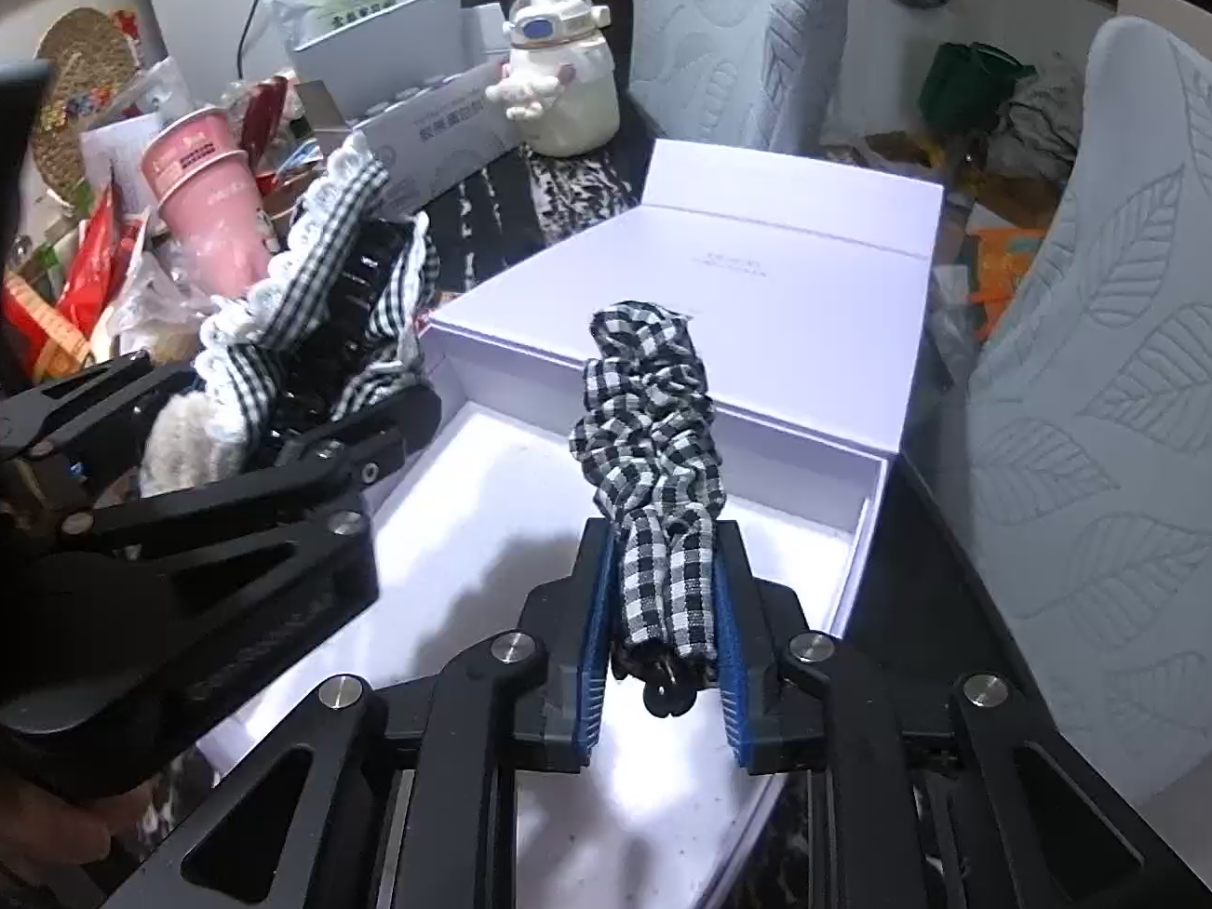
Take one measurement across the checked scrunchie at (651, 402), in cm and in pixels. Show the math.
Physical size ≈ 2.6 cm
Opposite edges: (603, 515), (726, 497)
Size in the image = sqrt((726 - 603)^2 + (515 - 497)^2) = 124 px
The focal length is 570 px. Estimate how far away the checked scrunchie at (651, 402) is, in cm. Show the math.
Distance from the camera = focal length * physical size / size in the image = 570 * 2.6 / 124 = 12.0 cm
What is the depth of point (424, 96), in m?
0.43
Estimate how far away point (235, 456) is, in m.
0.11
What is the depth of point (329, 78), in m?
0.40
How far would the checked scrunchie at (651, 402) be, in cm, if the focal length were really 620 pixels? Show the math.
Distance from the camera = focal length * physical size / size in the image = 620 * 2.6 / 124 = 13.0 cm
